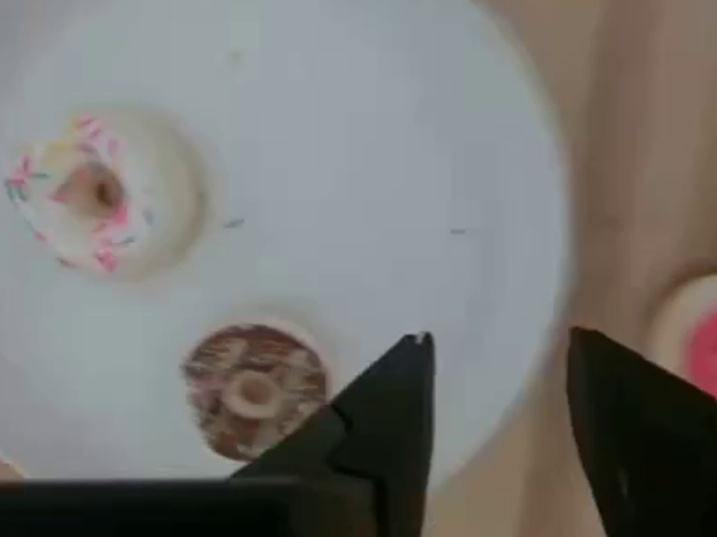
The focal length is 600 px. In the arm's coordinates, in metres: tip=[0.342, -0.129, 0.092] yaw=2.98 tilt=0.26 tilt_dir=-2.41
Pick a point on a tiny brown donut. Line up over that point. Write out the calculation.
Tiny brown donut: at (250, 388)
Spot straight below the gripper: (426, 259)
Gap right in the picture ≈ -0.058 m
Gap up in the picture ≈ -0.038 m
Picture right, in the arm's axes = (cos(yaw), sin(yaw)) = (cos(2.98), sin(2.98)) = (-0.987, 0.161)
Picture up, in the arm's axes = (-sin(yaw), cos(yaw)) = (-0.161, -0.987)
Move = gap right × picture right + gap up × picture up = -0.058 × (-0.987, 0.161) + (-0.038) × (-0.161, -0.987) = (0.063, 0.028) m
New position = tip + move = (0.342, -0.129) + (0.063, 0.028) = (0.405, -0.101) m
Distance to move = √(0.063² + 0.028²) = 0.069 m
Lined up before the move (within 0.02 m)? 0.069 ≥ 0.02, so no
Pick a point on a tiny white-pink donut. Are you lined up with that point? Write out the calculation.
Tiny white-pink donut: at (96, 197)
Spot straight below the gripper: (426, 259)
Gap right in the picture ≈ -0.098 m
Gap up in the picture ≈ 0.023 m
Picture right, in the arm's axes = (cos(yaw), sin(yaw)) = (cos(2.98), sin(2.98)) = (-0.987, 0.161)
Picture up, in the arm's axes = (-sin(yaw), cos(yaw)) = (-0.161, -0.987)
Move = gap right × picture right + gap up × picture up = -0.098 × (-0.987, 0.161) + 0.023 × (-0.161, -0.987) = (0.093, -0.038) m
New position = tip + move = (0.342, -0.129) + (0.093, -0.038) = (0.435, -0.167) m
Distance to move = √(0.093² + (-0.038)²) = 0.100 m
Lined up (within 0.02 m)? 0.100 ≥ 0.02, so no
